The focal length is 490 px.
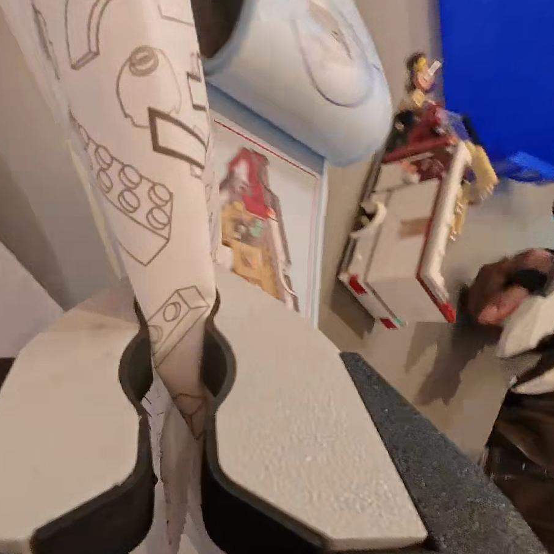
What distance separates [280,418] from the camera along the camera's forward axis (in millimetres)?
81

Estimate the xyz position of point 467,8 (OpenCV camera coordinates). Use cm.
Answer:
(16.9, -25.0, 53.1)

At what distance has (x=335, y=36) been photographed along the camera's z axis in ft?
0.996

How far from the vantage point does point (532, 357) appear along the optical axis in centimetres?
45.9

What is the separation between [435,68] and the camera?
488mm

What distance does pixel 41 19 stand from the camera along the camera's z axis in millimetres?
84

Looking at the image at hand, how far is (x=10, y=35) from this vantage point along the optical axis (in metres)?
0.192

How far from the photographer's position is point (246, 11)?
0.801 feet

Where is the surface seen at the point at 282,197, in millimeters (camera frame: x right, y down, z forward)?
(-1, -48, 320)

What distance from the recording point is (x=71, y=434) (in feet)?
0.233

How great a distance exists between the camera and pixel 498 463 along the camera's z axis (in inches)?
22.33

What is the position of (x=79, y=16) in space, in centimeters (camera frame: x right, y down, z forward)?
(-3.4, -4.4, 8.1)
